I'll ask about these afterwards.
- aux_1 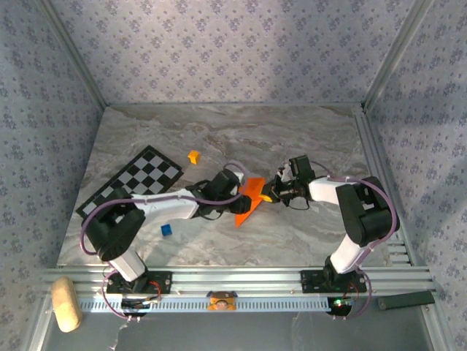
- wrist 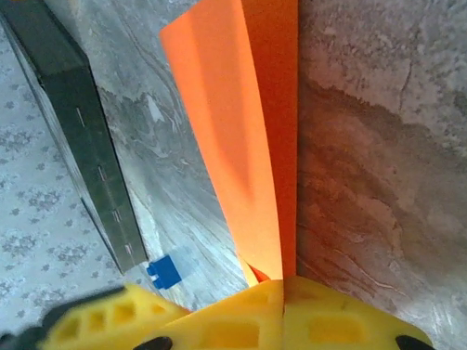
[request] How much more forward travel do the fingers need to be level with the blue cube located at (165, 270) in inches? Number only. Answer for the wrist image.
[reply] 9.1
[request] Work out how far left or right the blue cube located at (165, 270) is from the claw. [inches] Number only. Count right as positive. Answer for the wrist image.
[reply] -4.9
